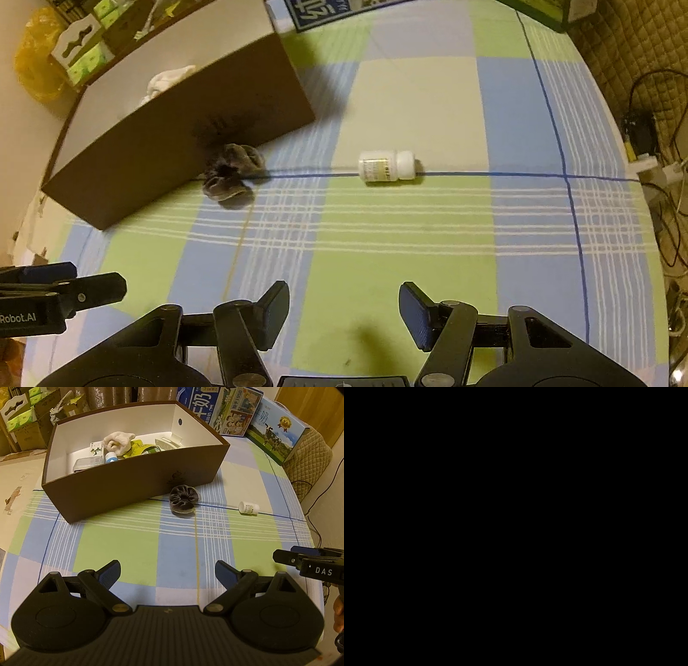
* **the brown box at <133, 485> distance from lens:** 25.5 centimeters
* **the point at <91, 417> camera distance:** 27.3 centimeters
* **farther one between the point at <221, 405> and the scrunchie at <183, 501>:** the point at <221, 405>
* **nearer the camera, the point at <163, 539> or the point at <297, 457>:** the point at <163, 539>
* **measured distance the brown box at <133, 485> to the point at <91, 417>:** 22.9 centimeters
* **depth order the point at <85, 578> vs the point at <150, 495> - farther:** the point at <150, 495>
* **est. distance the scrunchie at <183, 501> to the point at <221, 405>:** 35.4 centimeters
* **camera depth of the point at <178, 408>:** 34.8 centimeters
